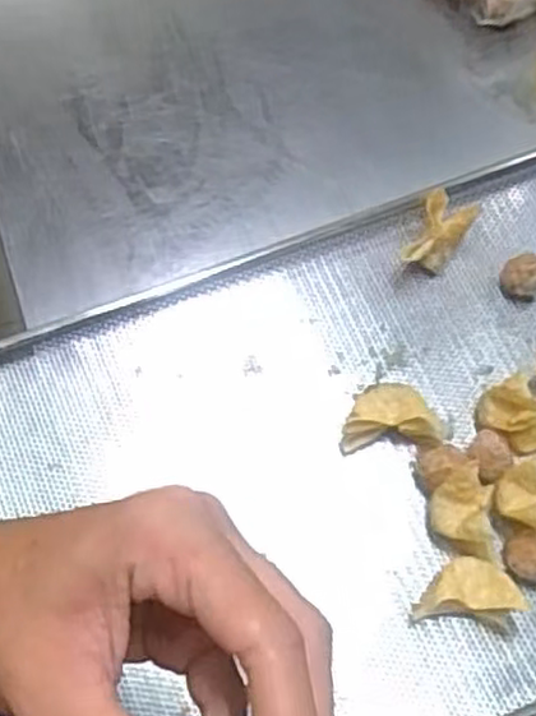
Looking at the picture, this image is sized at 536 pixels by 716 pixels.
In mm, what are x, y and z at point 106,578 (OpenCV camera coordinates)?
(-46, 63, 243)

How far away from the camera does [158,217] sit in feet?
2.50

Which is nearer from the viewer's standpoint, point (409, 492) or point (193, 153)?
point (409, 492)

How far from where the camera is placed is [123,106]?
0.81 m

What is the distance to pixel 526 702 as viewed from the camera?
0.63m

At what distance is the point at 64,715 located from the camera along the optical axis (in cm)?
22.5

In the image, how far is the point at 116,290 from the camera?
0.74 metres

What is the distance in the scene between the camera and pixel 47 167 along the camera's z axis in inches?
30.97

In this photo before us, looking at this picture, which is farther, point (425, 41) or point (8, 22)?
point (8, 22)

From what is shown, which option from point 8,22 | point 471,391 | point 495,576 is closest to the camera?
point 495,576

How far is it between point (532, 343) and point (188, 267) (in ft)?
0.98

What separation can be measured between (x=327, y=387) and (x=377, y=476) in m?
0.08

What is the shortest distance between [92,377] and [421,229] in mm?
309

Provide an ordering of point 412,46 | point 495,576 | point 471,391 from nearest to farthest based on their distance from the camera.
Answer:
point 495,576, point 471,391, point 412,46

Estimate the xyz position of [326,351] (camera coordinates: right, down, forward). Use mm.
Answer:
(48, -5, 727)

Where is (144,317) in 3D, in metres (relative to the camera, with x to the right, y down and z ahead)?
(-0.104, -0.034, 0.724)

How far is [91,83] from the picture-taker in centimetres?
82.5

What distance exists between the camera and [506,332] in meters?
0.74

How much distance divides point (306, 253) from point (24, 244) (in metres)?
0.26

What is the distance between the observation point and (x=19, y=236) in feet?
2.54

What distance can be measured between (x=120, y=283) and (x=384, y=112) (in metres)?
0.31

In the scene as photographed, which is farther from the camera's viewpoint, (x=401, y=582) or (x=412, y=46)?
(x=412, y=46)

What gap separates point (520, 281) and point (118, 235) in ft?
1.14
